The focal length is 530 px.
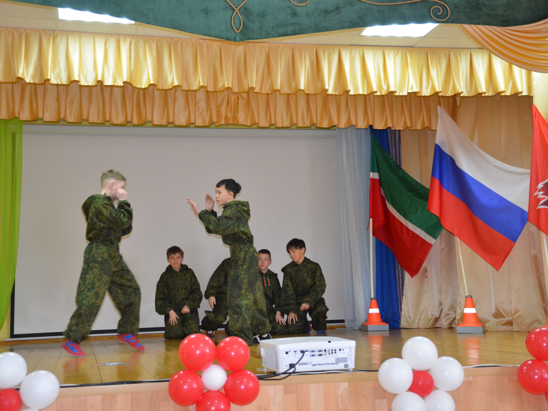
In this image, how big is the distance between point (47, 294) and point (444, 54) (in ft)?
16.5

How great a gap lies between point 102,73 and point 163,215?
2231mm

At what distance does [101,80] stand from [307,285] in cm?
304

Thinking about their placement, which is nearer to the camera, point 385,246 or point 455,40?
point 455,40

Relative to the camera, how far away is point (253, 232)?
21.5ft

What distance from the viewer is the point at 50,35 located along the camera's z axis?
179 inches

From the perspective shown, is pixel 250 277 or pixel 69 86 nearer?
pixel 250 277

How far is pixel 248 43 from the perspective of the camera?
460cm

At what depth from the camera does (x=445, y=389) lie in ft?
8.75

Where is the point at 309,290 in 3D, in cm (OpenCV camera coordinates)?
(39, 95, 588)

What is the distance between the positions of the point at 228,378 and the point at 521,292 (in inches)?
151

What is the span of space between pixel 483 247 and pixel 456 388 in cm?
269

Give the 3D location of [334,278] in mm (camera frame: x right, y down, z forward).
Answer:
(770, 926, 6661)

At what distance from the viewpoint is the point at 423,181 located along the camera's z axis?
6.32 metres

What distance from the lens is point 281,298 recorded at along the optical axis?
589cm

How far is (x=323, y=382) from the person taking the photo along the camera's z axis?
2.73m

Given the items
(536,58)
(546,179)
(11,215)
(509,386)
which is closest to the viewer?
(509,386)

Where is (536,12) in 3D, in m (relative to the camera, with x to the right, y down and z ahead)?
(1.66, -1.22, 3.35)

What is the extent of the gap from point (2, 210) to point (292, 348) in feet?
13.9

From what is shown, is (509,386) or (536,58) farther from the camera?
(536,58)

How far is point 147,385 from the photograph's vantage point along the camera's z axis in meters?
2.56

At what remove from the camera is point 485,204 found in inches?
201

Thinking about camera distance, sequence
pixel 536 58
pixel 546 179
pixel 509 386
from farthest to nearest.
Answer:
pixel 546 179 → pixel 536 58 → pixel 509 386
